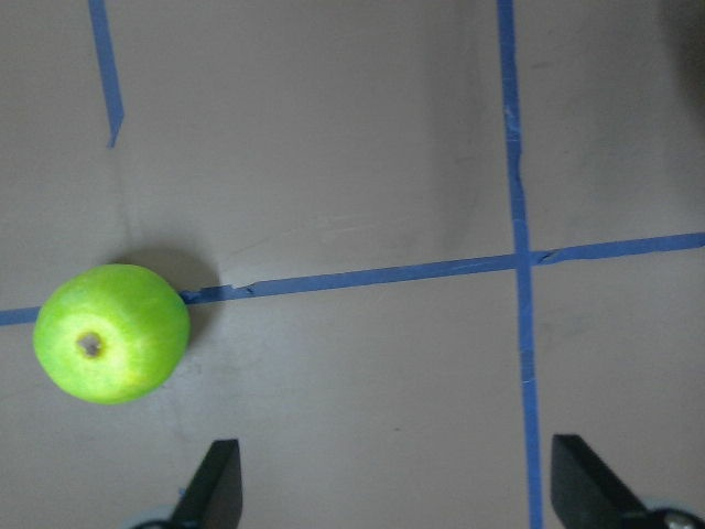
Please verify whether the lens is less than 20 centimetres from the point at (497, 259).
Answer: no
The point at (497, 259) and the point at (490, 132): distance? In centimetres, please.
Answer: 7.9 centimetres
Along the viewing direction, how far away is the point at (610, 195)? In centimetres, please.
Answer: 32.2 centimetres
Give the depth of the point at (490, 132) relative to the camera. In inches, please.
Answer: 12.3 inches
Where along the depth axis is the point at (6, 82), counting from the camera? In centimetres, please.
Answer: 30.2 centimetres
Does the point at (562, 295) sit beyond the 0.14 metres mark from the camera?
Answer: yes
